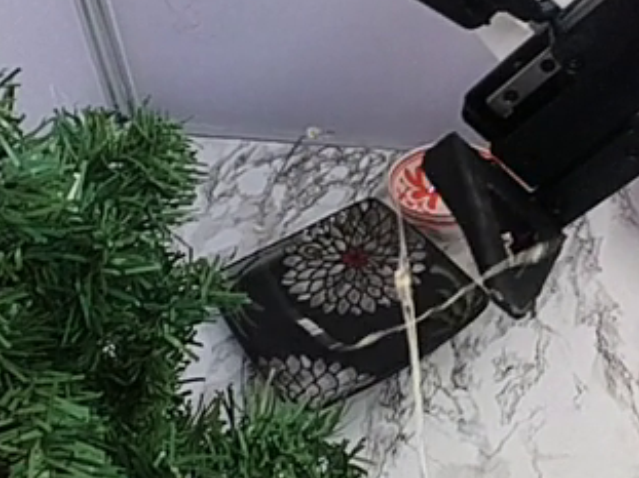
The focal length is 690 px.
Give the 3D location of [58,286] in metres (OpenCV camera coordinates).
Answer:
(-0.087, 0.016, 0.220)

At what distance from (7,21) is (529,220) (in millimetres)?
731

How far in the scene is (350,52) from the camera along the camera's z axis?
816 mm

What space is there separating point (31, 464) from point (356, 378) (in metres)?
0.365

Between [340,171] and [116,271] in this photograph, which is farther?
[340,171]

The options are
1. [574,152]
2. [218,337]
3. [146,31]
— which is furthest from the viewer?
[146,31]

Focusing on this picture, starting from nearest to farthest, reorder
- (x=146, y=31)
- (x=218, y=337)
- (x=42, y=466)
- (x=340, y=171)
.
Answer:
(x=42, y=466)
(x=218, y=337)
(x=340, y=171)
(x=146, y=31)

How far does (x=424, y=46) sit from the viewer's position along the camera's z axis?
0.776 m

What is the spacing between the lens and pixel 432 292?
0.594m

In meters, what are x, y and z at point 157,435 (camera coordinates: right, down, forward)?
(-0.055, 0.065, 0.221)

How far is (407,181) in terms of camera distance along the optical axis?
2.218 ft

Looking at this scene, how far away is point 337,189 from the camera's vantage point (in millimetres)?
748

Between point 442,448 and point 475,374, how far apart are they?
73 millimetres

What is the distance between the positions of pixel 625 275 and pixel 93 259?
50.6cm

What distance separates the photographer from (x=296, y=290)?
63.3cm

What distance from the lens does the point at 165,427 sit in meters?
0.222

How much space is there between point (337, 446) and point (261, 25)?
672mm

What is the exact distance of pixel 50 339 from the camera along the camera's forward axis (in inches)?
8.87

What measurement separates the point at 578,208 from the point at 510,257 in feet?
0.181

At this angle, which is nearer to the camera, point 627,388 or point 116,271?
point 116,271

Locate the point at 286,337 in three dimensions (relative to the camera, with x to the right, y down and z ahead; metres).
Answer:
(-0.029, 0.084, 0.592)

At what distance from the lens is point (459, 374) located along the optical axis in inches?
21.41

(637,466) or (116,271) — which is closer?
(116,271)
